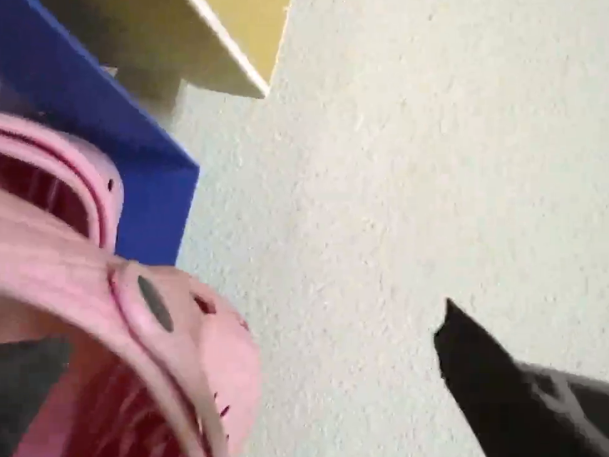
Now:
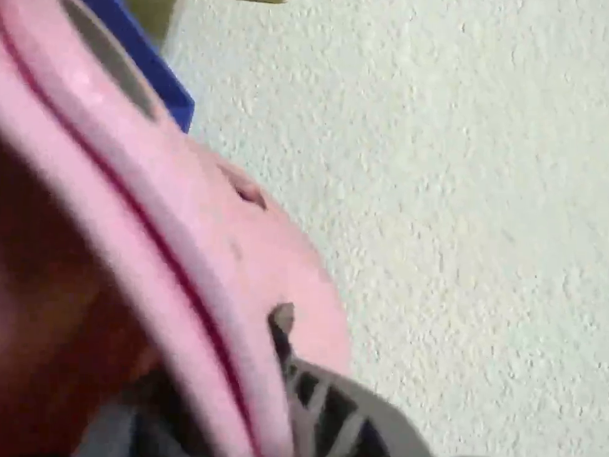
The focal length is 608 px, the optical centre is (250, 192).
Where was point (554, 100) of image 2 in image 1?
[469, 161]
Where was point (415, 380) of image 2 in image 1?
[360, 370]
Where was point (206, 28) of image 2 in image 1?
[204, 108]
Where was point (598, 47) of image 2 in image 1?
[506, 121]
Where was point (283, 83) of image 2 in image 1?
[266, 144]
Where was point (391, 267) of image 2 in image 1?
[344, 285]
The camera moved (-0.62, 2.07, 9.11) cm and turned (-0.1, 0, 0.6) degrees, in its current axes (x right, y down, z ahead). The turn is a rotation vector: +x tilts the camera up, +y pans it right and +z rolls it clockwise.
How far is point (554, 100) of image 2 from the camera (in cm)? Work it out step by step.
In image 1: (469, 161)
Lens distortion: too large to triangulate
Depth ~ 26.3 cm
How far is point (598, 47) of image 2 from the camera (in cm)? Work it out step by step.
In image 1: (506, 121)
Lens distortion: too large to triangulate
Depth ~ 26.2 cm
